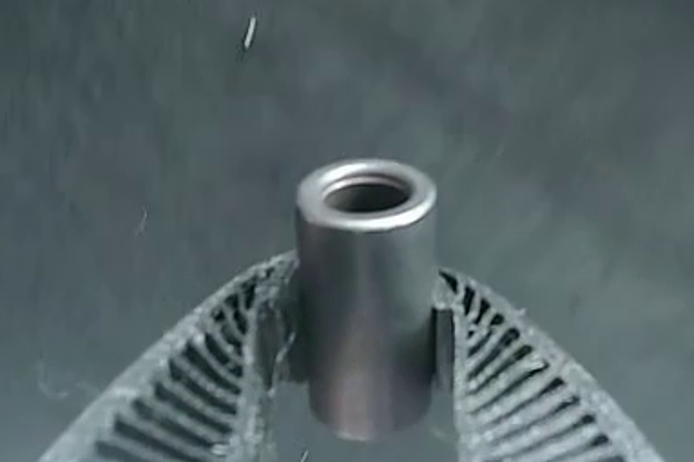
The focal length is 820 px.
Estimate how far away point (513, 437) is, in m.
0.095
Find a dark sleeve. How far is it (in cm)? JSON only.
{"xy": [363, 346], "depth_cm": 11.9}
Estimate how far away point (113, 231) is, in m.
0.258
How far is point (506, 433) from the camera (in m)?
0.095
